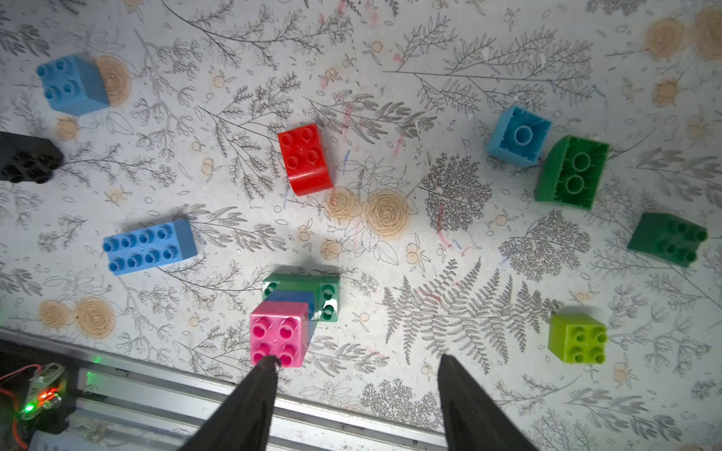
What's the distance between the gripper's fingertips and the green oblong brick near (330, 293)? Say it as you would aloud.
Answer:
twelve centimetres
